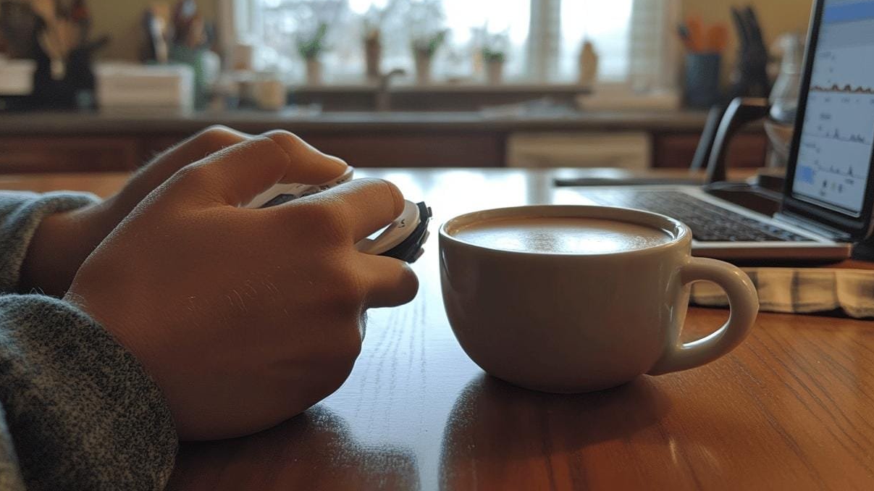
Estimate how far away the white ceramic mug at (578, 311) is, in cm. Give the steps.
Opposite edges: (443, 309), (751, 282)
Real size ~ 15.1 cm
Apparent size = sqrt((751 - 443)**2 + (309 - 282)**2) = 309 px
Focal length ~ 740 px
Depth = focal length * real size / apparent size = 740 * 15.1 / 309 = 36.2 cm
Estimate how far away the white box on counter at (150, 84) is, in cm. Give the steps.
Opposite edges: (96, 86), (193, 87)
Real size ~ 31.4 cm
Apparent size = sqrt((193 - 96)**2 + (87 - 86)**2) = 97 px
Depth = focal length * real size / apparent size = 740 * 31.4 / 97 = 239.5 cm
